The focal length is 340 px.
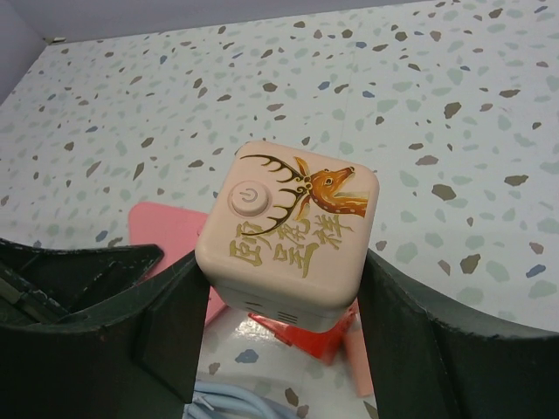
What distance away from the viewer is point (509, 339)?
1.78 inches

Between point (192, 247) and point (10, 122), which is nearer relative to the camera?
point (192, 247)

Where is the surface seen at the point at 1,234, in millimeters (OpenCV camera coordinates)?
(-357, 25, 425)

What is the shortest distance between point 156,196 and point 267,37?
284 mm

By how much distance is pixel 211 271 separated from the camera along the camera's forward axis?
11.0 cm

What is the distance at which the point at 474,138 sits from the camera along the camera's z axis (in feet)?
1.091

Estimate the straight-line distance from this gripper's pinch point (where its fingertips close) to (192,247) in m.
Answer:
0.160

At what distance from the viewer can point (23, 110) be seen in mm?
558

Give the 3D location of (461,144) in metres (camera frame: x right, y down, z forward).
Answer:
(0.171, -0.069, 0.333)

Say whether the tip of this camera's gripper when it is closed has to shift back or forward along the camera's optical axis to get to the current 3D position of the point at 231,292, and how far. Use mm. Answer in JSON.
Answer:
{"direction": "back", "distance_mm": 25}

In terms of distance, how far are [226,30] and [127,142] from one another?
23.5 cm

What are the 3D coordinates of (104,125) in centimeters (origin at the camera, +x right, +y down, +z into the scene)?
(-25.9, -12.7, 48.5)

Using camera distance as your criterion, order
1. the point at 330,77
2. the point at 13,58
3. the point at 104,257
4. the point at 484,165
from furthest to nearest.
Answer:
the point at 13,58
the point at 330,77
the point at 484,165
the point at 104,257

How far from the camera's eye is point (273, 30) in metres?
0.499

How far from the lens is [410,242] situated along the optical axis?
0.978 feet

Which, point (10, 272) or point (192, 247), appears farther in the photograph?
point (192, 247)

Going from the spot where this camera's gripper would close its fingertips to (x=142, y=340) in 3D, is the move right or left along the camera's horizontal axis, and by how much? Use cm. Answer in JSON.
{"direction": "left", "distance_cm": 3.2}

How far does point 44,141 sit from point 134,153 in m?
0.175

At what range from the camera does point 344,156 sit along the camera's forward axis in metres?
0.359

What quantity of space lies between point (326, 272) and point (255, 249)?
0.077 ft

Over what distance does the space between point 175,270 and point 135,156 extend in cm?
36.9

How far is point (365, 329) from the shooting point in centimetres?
12.8

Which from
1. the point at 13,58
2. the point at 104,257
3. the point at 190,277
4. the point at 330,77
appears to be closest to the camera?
the point at 190,277

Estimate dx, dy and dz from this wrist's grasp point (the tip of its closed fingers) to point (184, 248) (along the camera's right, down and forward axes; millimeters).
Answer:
(-84, 10, 140)

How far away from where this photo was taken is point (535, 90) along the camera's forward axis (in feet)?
1.123

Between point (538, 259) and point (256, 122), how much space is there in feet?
1.028

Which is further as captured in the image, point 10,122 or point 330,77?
point 10,122
